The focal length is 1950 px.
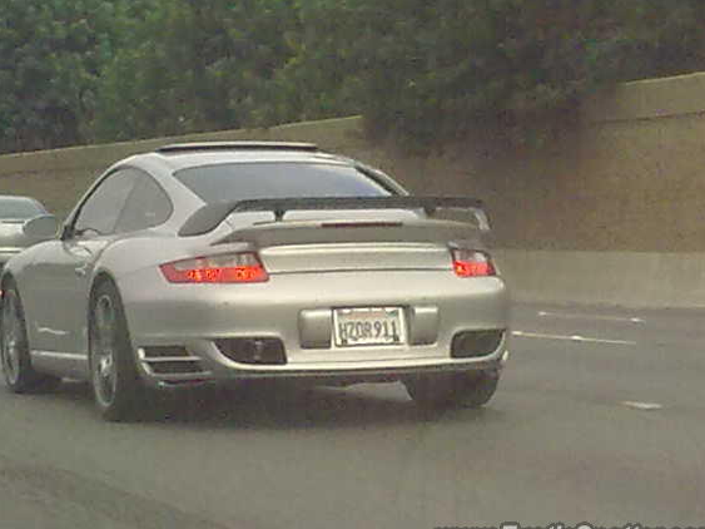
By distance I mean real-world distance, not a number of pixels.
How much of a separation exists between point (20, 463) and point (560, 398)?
12.6ft

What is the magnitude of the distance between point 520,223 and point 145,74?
21351mm

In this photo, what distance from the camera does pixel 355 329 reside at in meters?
10.0

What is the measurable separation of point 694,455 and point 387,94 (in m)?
23.0

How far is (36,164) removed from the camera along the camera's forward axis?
50500mm

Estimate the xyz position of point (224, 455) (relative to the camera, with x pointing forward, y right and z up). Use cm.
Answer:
(937, -62, -92)

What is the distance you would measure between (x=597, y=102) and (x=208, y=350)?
1949 cm

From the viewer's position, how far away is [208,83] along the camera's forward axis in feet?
158

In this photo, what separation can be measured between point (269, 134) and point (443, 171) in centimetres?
709

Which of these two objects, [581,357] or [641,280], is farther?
[641,280]

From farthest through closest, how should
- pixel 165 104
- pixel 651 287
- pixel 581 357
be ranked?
pixel 165 104, pixel 651 287, pixel 581 357

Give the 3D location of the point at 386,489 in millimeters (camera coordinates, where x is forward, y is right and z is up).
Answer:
(8194, 142, -947)

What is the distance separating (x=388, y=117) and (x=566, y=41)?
14.0ft

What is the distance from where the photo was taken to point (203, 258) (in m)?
10.1

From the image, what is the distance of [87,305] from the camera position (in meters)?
11.1

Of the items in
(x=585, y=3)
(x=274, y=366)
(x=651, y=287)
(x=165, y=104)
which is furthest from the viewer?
(x=165, y=104)

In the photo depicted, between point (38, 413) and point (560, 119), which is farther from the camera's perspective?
point (560, 119)

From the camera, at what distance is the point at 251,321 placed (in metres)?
9.94

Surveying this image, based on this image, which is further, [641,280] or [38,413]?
[641,280]

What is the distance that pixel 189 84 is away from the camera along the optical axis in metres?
48.8

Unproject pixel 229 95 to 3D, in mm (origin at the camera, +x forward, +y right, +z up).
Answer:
(47486, -2997, 4113)

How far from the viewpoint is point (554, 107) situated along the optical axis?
28799 millimetres

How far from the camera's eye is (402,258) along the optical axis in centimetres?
1028
